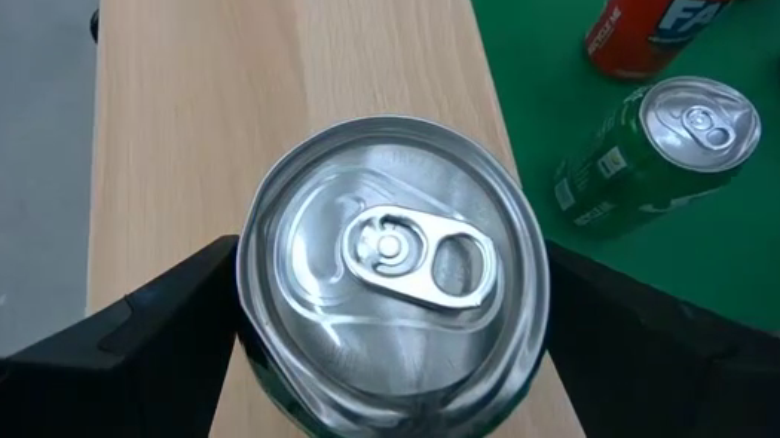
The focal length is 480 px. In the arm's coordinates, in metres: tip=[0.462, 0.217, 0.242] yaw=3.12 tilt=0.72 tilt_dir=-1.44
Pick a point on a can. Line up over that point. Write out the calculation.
Can: pixel (391, 260)
Where the gripper would land: (387, 259)
Offset right in the image ~ 0.002 m
Offset up in the image ~ -0.006 m
Image right, in the arm's axes = (cos(yaw), sin(yaw)) = (cos(3.12), sin(3.12)) = (-1.000, 0.022)
Image up, in the arm's axes = (-sin(yaw), cos(yaw)) = (-0.022, -1.000)
Move = offset right * image right + offset up * image up = 0.002 * (-1.000, 0.022) + (-0.006) * (-0.022, -1.000) = (-0.002, 0.006) m
Target = tip + move = (0.462, 0.217) + (-0.002, 0.006) = (0.460, 0.223) m
Distance to move = sqrt((-0.002)**2 + 0.006**2) = 0.006 m
Already lined up (within 0.02 m)? 0.006 < 0.02, so yes
